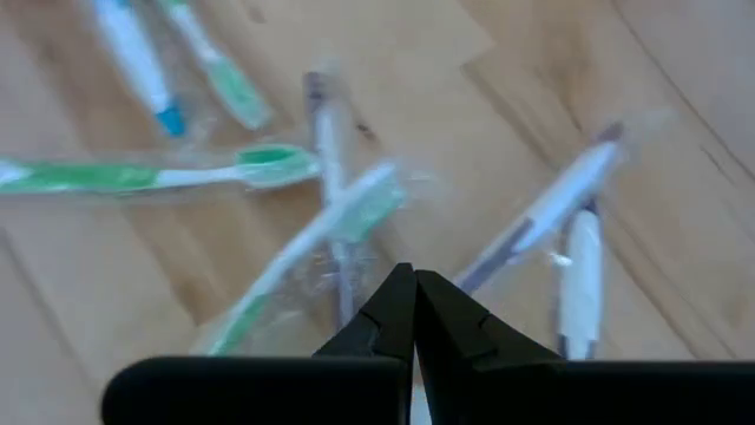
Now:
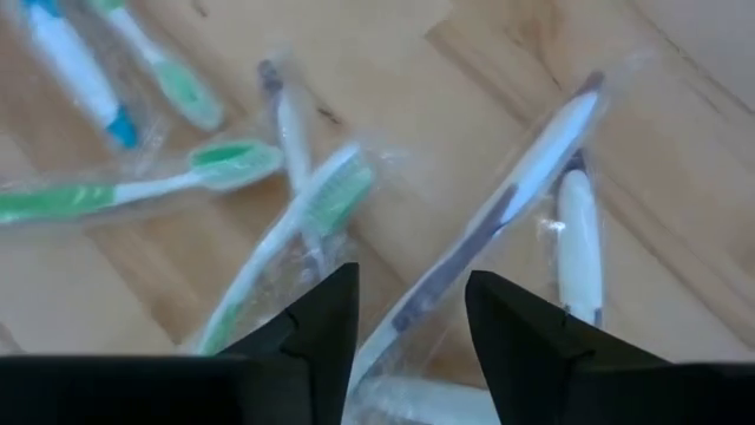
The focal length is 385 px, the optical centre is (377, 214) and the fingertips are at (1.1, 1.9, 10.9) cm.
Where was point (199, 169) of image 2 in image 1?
[243, 166]
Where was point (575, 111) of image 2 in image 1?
[594, 158]
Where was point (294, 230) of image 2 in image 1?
[323, 235]
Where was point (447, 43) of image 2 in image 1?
[482, 76]
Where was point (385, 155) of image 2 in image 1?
[414, 176]
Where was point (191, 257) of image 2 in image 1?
[222, 247]
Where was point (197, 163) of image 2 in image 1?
[242, 161]
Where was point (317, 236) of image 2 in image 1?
[344, 244]
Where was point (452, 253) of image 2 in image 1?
[468, 274]
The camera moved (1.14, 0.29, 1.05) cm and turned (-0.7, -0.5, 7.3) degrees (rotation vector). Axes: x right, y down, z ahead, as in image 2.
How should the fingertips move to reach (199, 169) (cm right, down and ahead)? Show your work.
Same point in image 1: (243, 166)
Lens distortion: small
Without the rotation = (243, 166) rotated by (0.7, 0.5, -7.3) degrees = (241, 179)
Disparity in x = 241 - 199 = 42 px
Pixels from centre = 241 - 377 = -136 px
Depth = (focal length * move right - pixels from centre * move ahead) / disparity = (385 * 1.14 - (-136) * 1.05) / 42 = (438.9 - (-142.8)) / 42 = 581.7 / 42 = 13.9 cm
Right of the camera = (x - centre x) * depth / focal length = (199 - 377) * 13.9 / 385 = -6.4 cm
Down from the camera = (y - centre y) * depth / focal length = (169 - 214) * 13.9 / 385 = -1.6 cm
From the fingertips = (right, down, depth) - fingertips = (-6.4, -1.6, 13.9) - (1.1, 1.9, 10.9) = (-7.5, -3.5, 3.0) cm
Between the fingers? no
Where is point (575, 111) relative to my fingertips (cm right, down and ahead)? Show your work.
Same point in image 1: (594, 158)
Lens distortion: small
Without the rotation = (594, 158) rotated by (0.7, 0.5, -7.3) degrees = (590, 125)
Disparity in x = 590 - 575 = 15 px
Pixels from centre = 590 - 377 = 213 px
Depth = (focal length * move right - pixels from centre * move ahead) / disparity = (385 * 1.14 - 213 * 1.05) / 15 = (438.9 - 223.65) / 15 = 215.25 / 15 = 14.3 cm
Right of the camera = (x - centre x) * depth / focal length = (575 - 377) * 14.3 / 385 = 7.4 cm
Down from the camera = (y - centre y) * depth / focal length = (111 - 214) * 14.3 / 385 = -3.8 cm
From the fingertips = (right, down, depth) - fingertips = (7.4, -3.8, 14.3) - (1.1, 1.9, 10.9) = (6.3, -5.7, 3.4) cm
Between the fingers? no
